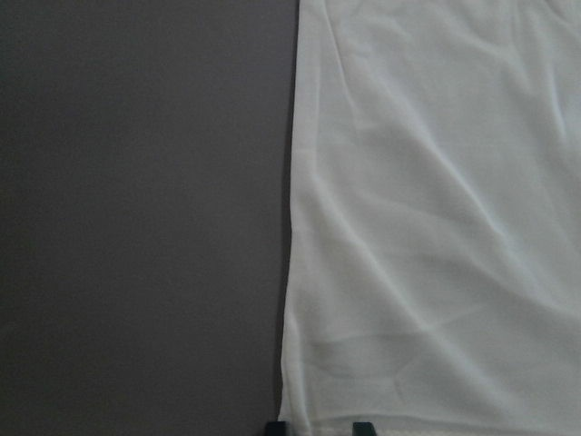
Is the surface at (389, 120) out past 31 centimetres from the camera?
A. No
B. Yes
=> A. No
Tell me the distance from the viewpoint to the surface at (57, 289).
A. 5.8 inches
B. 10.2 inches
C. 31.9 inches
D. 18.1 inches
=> A. 5.8 inches
